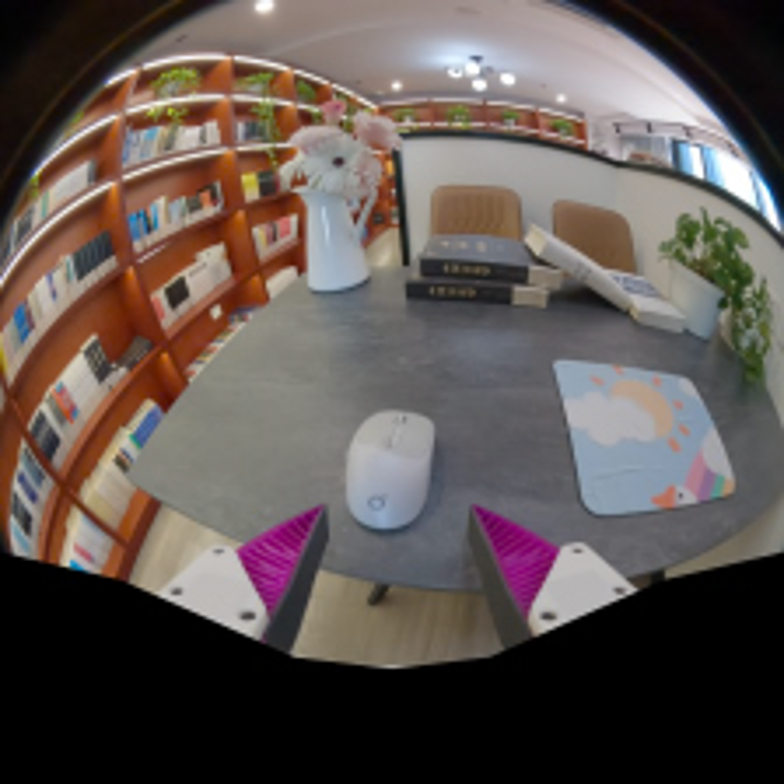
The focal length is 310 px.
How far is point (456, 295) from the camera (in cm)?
46.9
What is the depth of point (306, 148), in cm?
34.6
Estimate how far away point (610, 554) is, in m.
0.161
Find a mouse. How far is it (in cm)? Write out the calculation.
Pixel: (390, 456)
Opposite edges: (348, 469), (428, 469)
Apparent span = 428 − 348 = 80 px
True span ≈ 5.8 cm
Depth = focal length × true span ÷ apparent span = 310 × 5.8 ÷ 80 = 22.5 cm
